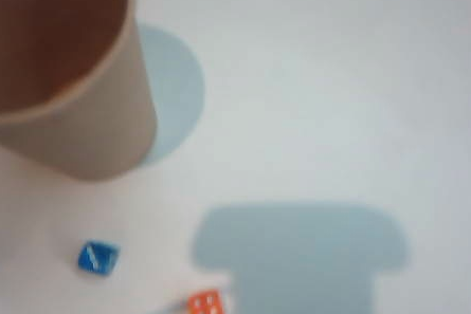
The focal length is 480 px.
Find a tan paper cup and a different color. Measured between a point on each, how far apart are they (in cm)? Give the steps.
Tan paper cup: pixel (23, 54), depth: about 19.6 cm
Different color: pixel (206, 310), depth: about 18.7 cm
Difference in the image plane: about 12.6 cm
Depth difference = 19.6 - 18.7 = 0.9 cm
Straight-line distance = sqrt(difference in the image plane^2 + depth difference^2) = sqrt(12.6^2 + 0.9^2) = 12.6 cm
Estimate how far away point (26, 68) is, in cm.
20.2
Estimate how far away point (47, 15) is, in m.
0.184
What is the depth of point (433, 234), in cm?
20.1
